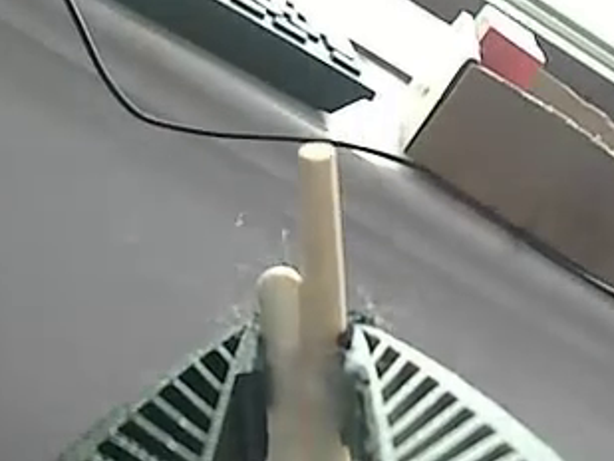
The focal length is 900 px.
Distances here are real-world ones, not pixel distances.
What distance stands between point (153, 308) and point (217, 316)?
31 millimetres

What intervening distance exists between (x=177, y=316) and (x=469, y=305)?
0.466ft

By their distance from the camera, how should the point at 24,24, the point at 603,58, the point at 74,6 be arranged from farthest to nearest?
the point at 603,58 → the point at 24,24 → the point at 74,6

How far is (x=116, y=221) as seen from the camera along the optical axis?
42.1 centimetres

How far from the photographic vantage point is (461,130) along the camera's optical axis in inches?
14.47

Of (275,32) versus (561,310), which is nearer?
(275,32)

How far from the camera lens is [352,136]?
0.37 m

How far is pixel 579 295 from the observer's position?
40.7 centimetres

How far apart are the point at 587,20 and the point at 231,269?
1.533 ft

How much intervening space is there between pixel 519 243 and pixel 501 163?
44mm

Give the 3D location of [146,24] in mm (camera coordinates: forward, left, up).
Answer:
(355, 64, 81)

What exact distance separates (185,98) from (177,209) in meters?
0.07

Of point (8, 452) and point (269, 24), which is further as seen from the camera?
point (8, 452)

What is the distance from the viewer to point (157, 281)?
0.43m

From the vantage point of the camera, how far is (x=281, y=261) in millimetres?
427

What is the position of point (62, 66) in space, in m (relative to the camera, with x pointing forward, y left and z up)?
(0.391, 0.106, 0.071)

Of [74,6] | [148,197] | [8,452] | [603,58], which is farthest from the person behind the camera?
[603,58]

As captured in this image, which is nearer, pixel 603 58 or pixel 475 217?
pixel 475 217

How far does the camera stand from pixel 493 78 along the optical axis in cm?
35.5

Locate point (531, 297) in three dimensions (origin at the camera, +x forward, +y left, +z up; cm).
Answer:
(41.3, -10.4, -3.1)

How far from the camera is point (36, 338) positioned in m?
0.45

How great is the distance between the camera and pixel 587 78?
29.36 inches

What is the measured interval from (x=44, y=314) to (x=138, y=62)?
0.15 meters
